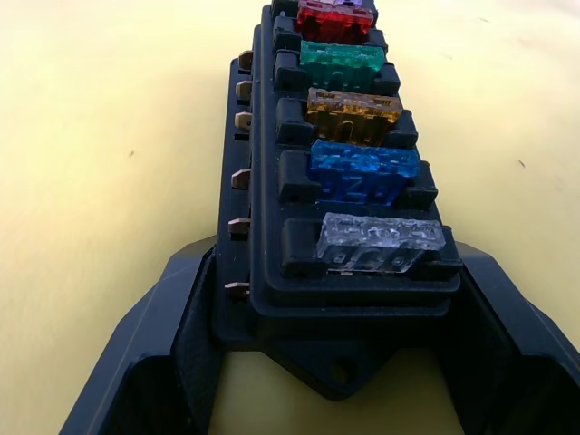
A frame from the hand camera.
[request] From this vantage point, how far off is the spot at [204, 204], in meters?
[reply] In this image, the depth of the spot at [204, 204] is roughly 0.102 meters.
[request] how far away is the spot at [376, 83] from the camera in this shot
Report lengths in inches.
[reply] The spot at [376, 83] is at a depth of 3.7 inches.
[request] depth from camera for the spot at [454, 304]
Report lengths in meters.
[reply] From the viewpoint of this photo, the spot at [454, 304] is 0.072 meters away.
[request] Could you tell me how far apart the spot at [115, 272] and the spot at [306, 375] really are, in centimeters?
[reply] distance from the spot at [115, 272] to the spot at [306, 375] is roughly 5.2 centimeters
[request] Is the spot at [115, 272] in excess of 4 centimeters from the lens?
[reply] yes
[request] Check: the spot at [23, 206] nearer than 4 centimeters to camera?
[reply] no
